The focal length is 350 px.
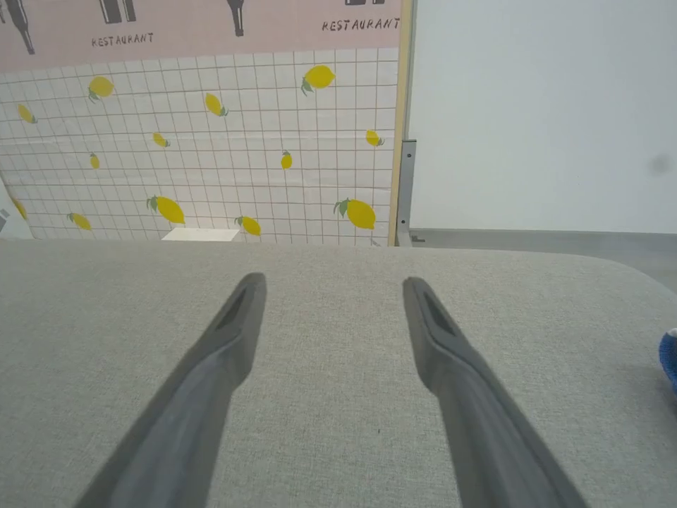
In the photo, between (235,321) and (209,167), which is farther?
(209,167)

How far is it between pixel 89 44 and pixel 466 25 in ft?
3.214

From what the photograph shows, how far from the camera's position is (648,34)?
0.876 m

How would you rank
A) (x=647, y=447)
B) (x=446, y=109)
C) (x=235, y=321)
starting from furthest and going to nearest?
(x=446, y=109), (x=647, y=447), (x=235, y=321)

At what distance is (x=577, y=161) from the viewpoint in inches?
41.31

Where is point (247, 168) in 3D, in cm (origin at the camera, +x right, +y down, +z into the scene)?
(-25.7, -24.0, 96.6)

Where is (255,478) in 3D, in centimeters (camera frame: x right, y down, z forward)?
(-5.3, 14.4, 21.8)

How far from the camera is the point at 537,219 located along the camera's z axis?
1150 millimetres

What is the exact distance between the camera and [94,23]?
2.653ft

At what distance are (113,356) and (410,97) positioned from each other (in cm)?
98.0

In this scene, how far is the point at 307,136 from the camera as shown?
906mm

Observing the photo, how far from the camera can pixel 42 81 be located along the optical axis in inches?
34.97

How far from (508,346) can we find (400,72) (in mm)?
712

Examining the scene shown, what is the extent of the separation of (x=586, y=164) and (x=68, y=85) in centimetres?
150.2

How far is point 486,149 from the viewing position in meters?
1.059

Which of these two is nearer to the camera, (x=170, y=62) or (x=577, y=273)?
(x=577, y=273)

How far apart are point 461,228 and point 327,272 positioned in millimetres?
883

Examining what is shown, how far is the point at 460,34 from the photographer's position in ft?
3.015

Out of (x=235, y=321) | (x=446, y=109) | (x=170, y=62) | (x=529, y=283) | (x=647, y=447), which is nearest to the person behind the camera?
(x=235, y=321)

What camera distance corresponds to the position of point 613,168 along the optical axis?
3.438 feet

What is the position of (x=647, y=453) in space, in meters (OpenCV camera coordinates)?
(0.206, 0.133, 0.230)

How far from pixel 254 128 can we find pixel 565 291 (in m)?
0.793

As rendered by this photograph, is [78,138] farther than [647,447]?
Yes
